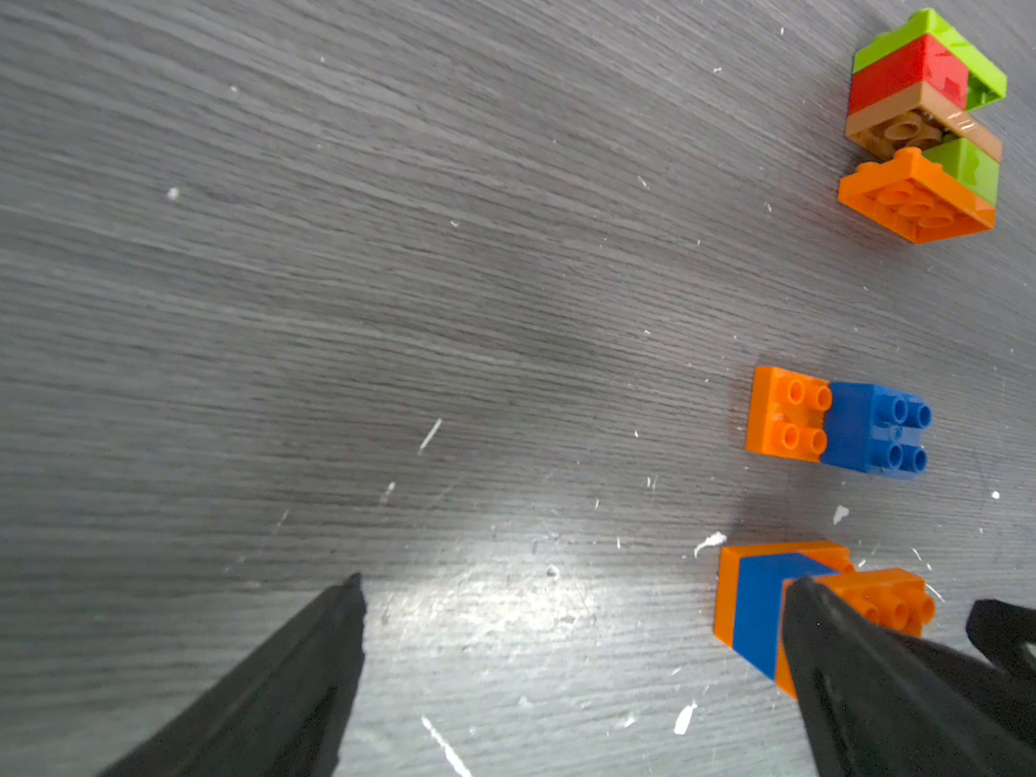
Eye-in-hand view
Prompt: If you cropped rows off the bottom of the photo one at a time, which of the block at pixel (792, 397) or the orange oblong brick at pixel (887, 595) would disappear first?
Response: the orange oblong brick

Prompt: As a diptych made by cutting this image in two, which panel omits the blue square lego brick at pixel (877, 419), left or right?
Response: left

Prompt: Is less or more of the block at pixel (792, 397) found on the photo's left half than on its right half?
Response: less

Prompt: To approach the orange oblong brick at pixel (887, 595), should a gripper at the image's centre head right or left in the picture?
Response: right

